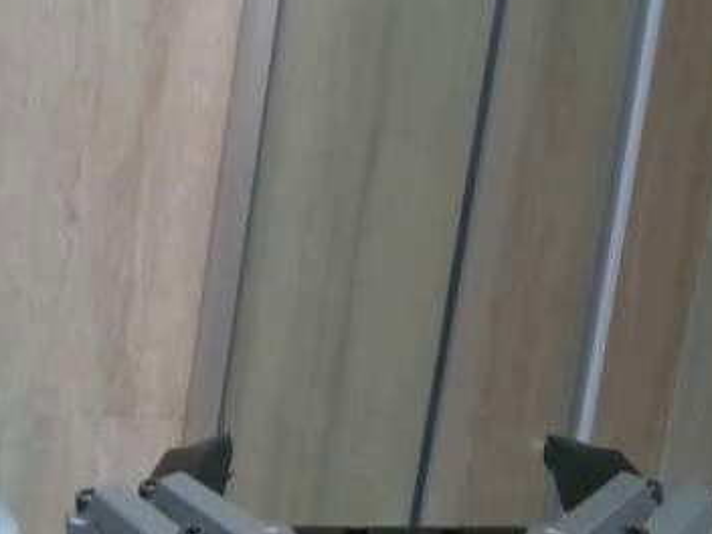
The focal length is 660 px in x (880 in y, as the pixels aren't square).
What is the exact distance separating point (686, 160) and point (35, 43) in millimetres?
983

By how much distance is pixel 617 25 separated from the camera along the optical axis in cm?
36.3

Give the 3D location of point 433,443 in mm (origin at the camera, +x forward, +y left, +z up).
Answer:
(422, -50, -84)

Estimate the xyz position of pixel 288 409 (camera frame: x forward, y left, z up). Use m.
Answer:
(0.726, 0.073, -0.116)

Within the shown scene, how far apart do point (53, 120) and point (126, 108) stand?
70 mm

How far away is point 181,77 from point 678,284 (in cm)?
87.8

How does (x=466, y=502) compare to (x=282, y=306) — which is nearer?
(x=466, y=502)

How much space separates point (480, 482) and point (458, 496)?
17mm

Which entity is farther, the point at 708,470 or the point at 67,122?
the point at 708,470

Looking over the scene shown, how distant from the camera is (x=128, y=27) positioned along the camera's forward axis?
0.665 meters

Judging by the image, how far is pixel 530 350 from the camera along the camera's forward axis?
1.264ft

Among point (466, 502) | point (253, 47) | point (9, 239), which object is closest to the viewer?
point (466, 502)

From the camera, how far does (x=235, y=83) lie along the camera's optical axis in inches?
28.27

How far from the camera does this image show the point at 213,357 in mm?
723

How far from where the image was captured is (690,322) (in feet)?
3.780

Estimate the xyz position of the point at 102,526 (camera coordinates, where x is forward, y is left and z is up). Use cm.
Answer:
(14.8, 5.6, -4.3)

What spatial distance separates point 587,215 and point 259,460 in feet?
1.615

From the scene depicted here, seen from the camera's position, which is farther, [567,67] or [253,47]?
[253,47]

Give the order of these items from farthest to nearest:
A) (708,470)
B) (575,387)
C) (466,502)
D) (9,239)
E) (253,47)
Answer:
(708,470)
(253,47)
(9,239)
(466,502)
(575,387)

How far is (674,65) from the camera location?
3.400ft

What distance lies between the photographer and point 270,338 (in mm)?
756

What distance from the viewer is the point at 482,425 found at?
402 mm

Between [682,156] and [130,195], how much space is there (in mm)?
884
